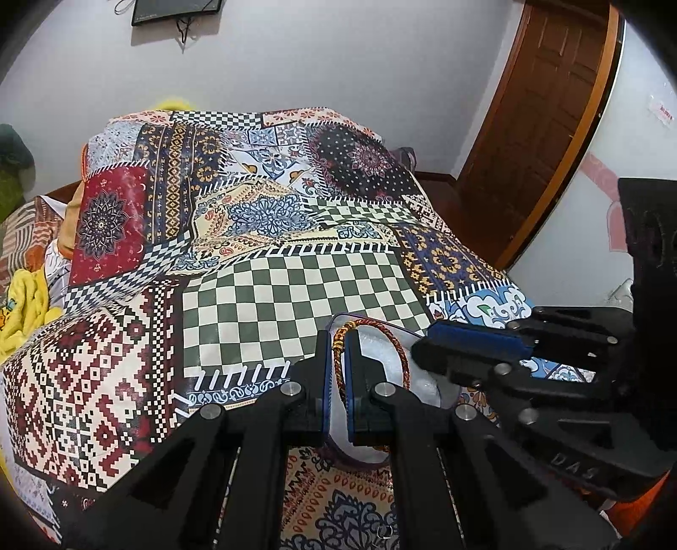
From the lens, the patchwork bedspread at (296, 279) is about 21.4 cm away.
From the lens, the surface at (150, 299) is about 16.7 cm away.
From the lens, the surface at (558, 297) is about 84.2 cm away.
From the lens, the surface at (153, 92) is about 72.1 cm away.
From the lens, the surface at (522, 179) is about 134.5 cm away.
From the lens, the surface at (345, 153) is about 56.3 cm away.
